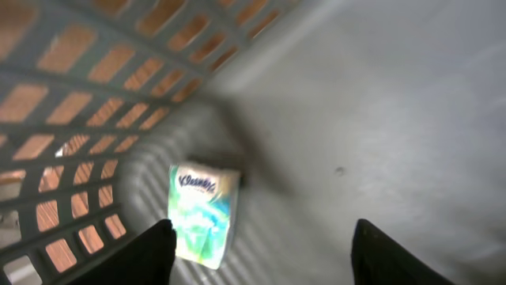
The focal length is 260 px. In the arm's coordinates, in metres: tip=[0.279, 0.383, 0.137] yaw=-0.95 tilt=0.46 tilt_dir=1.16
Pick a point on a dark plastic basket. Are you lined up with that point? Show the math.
Dark plastic basket: at (95, 71)
Going straight down, the gripper lands at: (287, 176)
Offset right in the picture ≈ -0.083 m
Offset up in the picture ≈ 0.066 m
Picture right, in the arm's axes = (cos(yaw), sin(yaw)) = (cos(-0.95), sin(-0.95)) = (0.582, -0.813)
Picture up, in the arm's axes = (-sin(yaw), cos(yaw)) = (0.813, 0.582)
Move = offset right × picture right + offset up × picture up = -0.083 × (0.582, -0.813) + 0.066 × (0.813, 0.582) = (0.005, 0.106) m
New position = tip + move = (0.279, 0.383) + (0.005, 0.106) = (0.284, 0.489) m
Distance to move = √(0.005² + 0.106²) = 0.106 m
Lined up (within 0.02 m)? 0.106 ≥ 0.02, so no
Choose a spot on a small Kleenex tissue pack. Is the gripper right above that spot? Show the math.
Small Kleenex tissue pack: at (202, 214)
Going straight down, the gripper lands at: (287, 176)
Offset right in the picture ≈ -0.059 m
Offset up in the picture ≈ -0.026 m
Picture right, in the arm's axes = (cos(yaw), sin(yaw)) = (cos(-0.95), sin(-0.95)) = (0.582, -0.813)
Picture up, in the arm's axes = (-sin(yaw), cos(yaw)) = (0.813, 0.582)
Move = offset right × picture right + offset up × picture up = -0.059 × (0.582, -0.813) + (-0.026) × (0.813, 0.582) = (-0.055, 0.033) m
New position = tip + move = (0.279, 0.383) + (-0.055, 0.033) = (0.224, 0.416) m
Distance to move = √((-0.055)² + 0.033²) = 0.064 m
Lined up (within 0.02 m)? 0.064 ≥ 0.02, so no
